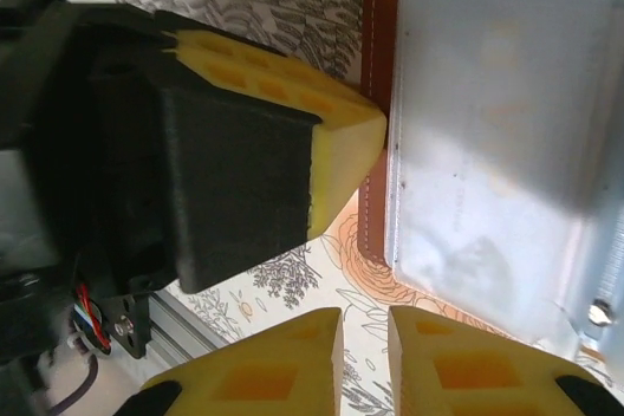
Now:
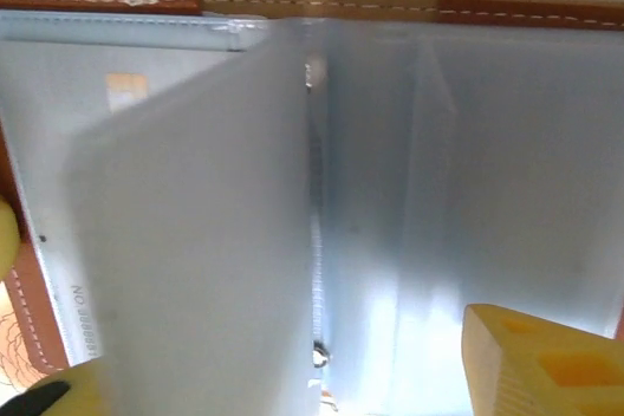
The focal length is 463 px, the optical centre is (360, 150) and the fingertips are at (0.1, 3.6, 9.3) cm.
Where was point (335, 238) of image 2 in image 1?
out of view
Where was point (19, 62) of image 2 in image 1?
[424, 6]
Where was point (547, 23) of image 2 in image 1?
out of view
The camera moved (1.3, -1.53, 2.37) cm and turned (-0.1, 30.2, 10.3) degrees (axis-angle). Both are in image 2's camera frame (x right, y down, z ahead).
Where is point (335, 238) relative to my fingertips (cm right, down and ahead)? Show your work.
In image 1: out of view, so can't triangulate
Depth by eye ≈ 10.3 cm
Right of the camera = (x − centre x) × depth ÷ focal length = (335 − 360) × 10.3 ÷ 463 = -0.6 cm
Down from the camera = (y − centre y) × depth ÷ focal length = (238 − 150) × 10.3 ÷ 463 = 2.0 cm
From the fingertips = (right, down, depth) − fingertips = (-0.6, 2.0, 10.3) − (0.1, 3.6, 9.3) = (-0.7, -1.6, 1.0) cm
If I closed now, would that point be between the fingertips? no
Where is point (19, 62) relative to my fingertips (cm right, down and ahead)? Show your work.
In image 1: (424, 6)
Lens distortion: small
Corrected for the turn = (424, 6) rotated by (0.1, -30.2, -10.3) degrees = (140, 6)
Disparity in x = 140 − 19 = 121 px
Pixels from centre = 140 − 360 = -220 px
Depth = (focal length × move right − pixels from centre × move ahead) ÷ disparity = (463 × 1.3 − (-220) × 2.37) ÷ 121 = (601.9 − (-521.4)) ÷ 121 = 1123.3 ÷ 121 = 9.3 cm
Right of the camera = (x − centre x) × depth ÷ focal length = (19 − 360) × 9.3 ÷ 463 = -6.8 cm
Down from the camera = (y − centre y) × depth ÷ focal length = (62 − 150) × 9.3 ÷ 463 = -1.8 cm
From the fingertips = (right, down, depth) − fingertips = (-6.8, -1.8, 9.3) − (0.1, 3.6, 9.3) = (-6.9, -5.4, 0.0) cm
If I closed now, would that point be between the fingertips? no
